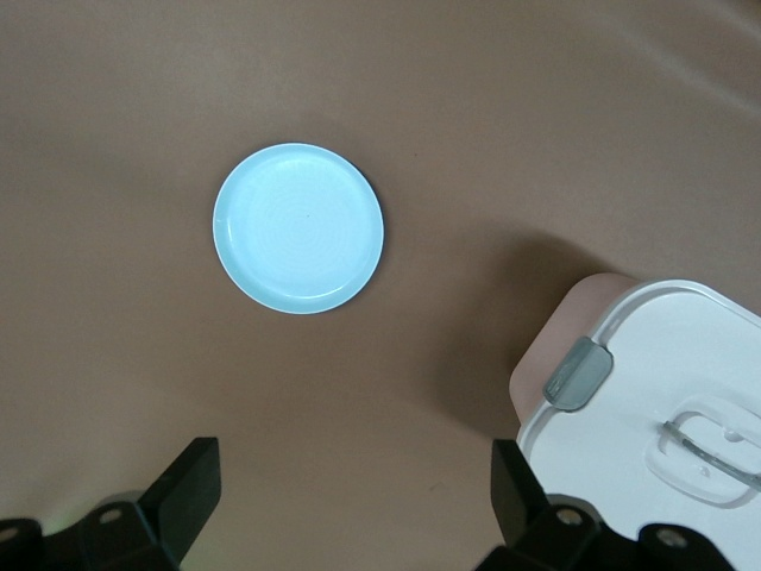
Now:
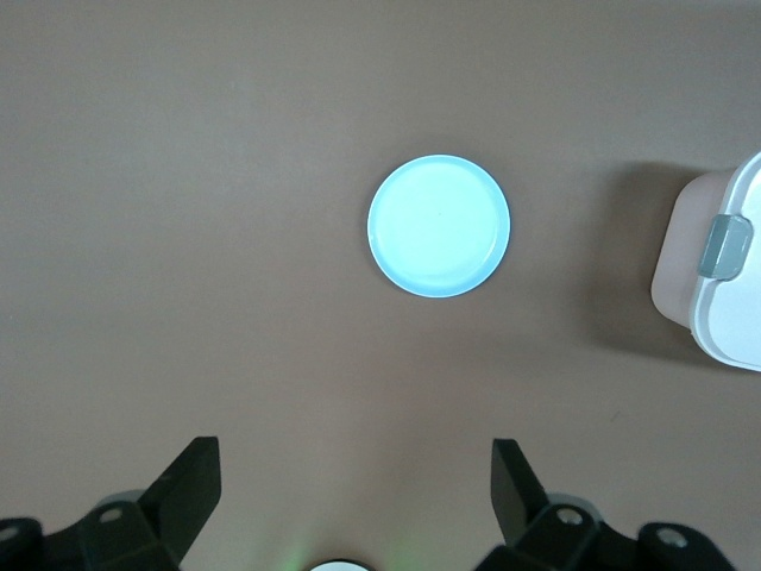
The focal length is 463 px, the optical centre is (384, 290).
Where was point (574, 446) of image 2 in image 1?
[385, 501]
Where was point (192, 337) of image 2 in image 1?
out of view
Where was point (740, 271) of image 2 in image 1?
[583, 406]
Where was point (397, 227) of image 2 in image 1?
[254, 215]
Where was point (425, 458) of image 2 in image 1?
[223, 469]
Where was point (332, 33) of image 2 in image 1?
out of view
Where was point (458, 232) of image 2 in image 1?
[322, 244]
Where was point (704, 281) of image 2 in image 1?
[545, 403]
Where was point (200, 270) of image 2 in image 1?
[2, 185]
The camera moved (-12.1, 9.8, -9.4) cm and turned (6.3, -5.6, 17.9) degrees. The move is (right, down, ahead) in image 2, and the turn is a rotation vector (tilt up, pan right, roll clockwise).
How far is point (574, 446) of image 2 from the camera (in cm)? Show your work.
Match in image 1: (385, 501)
Lens distortion: small
Without the rotation = (385, 501) rotated by (-6.3, 5.6, -17.9) degrees = (509, 549)
Disparity in y = 549 - 446 = 103 px
Pixels from centre = 549 - 290 = 259 px
Depth = (focal length * move down - pixels from centre * move ahead) / disparity = (463 * 9.8 - 259 * (-9.4)) / 103 = (4537.4 - (-2434.6)) / 103 = 6972 / 103 = 67.7 cm
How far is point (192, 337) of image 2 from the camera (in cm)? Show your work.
Match in image 1: out of view, so can't triangulate
Depth by eye ~ 66.2 cm
